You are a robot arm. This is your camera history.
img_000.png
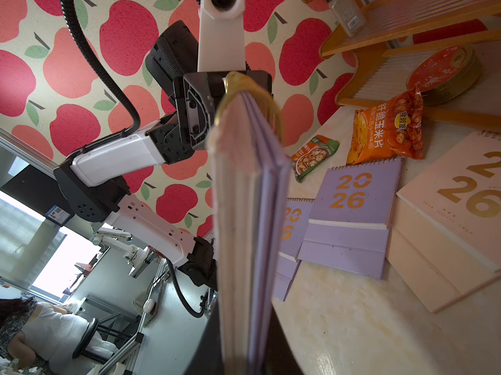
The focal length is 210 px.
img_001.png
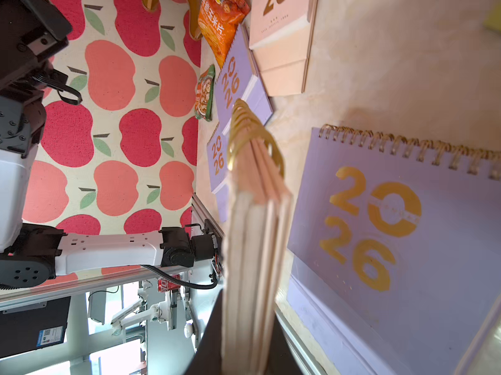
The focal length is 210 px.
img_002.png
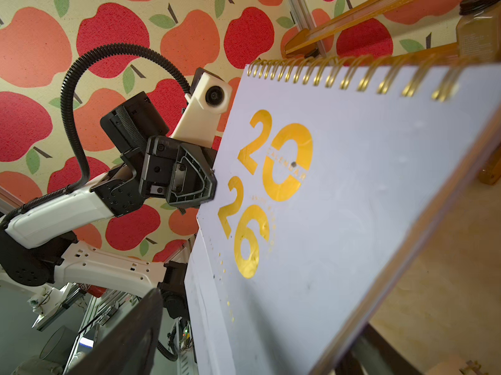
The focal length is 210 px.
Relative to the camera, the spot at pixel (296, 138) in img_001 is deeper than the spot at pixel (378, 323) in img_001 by 11 cm.
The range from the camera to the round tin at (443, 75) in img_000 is 39 cm.
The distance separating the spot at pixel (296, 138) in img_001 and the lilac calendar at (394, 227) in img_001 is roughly 16 cm.
